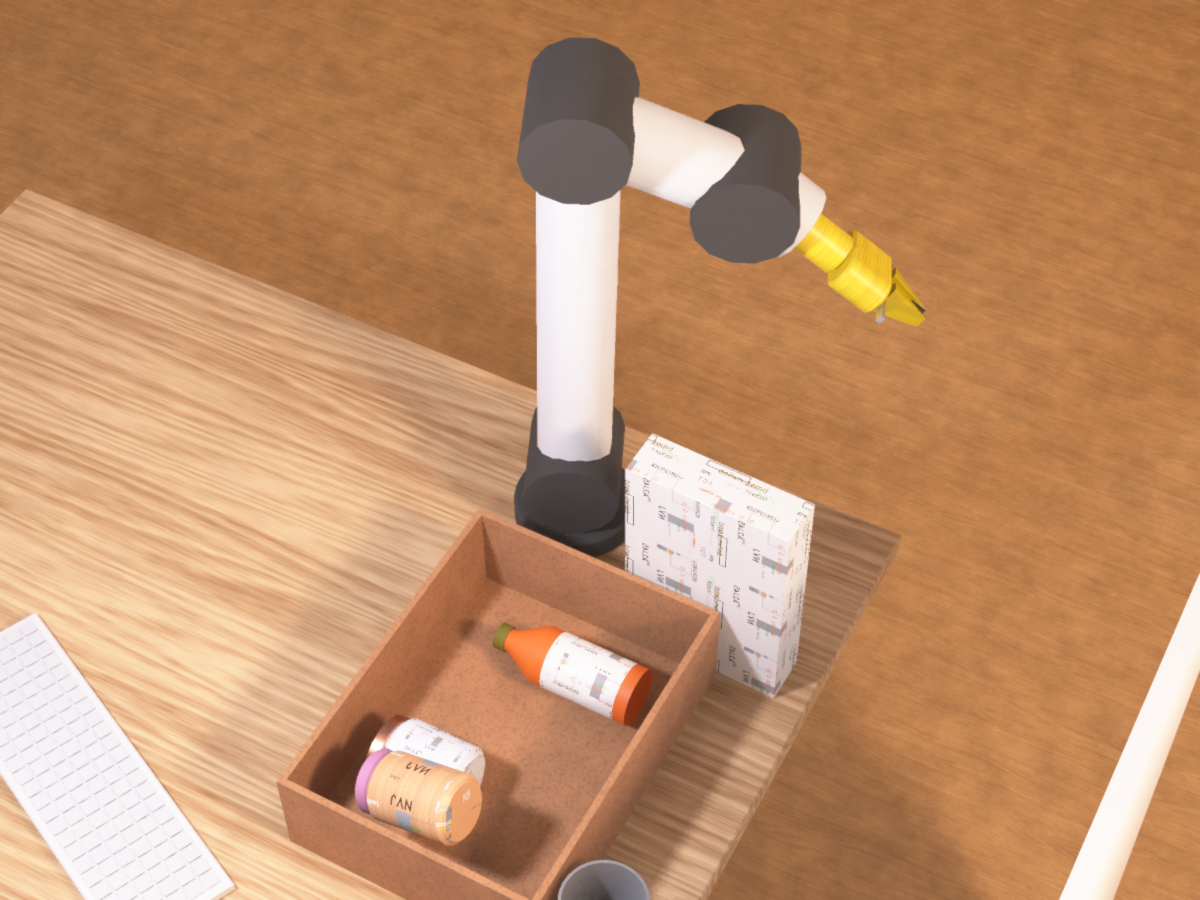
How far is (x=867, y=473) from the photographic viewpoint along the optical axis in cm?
375.9

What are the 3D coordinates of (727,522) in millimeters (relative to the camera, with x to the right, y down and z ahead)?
(130, 74, 2142)

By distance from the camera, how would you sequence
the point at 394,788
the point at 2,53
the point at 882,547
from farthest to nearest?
1. the point at 2,53
2. the point at 882,547
3. the point at 394,788

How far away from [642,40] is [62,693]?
8.499ft

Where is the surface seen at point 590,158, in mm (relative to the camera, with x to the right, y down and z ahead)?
(-9, -274, 1983)

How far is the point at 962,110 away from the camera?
4.384 metres

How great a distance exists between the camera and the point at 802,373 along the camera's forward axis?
391.4cm

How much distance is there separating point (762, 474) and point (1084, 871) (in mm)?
2159

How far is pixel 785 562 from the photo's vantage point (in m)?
2.137

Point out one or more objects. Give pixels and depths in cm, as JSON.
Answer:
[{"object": "bottle", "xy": [577, 670], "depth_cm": 227.5}, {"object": "keyboard", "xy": [91, 783], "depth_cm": 224.4}]

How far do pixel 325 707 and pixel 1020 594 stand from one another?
162.3 centimetres

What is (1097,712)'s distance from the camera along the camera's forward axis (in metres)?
3.433

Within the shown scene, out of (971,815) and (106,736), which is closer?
(106,736)

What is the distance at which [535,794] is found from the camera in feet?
7.374

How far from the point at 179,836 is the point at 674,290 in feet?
6.784

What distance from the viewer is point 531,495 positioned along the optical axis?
2.380 meters

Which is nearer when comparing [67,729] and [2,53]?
[67,729]

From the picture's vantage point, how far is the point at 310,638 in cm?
238.3
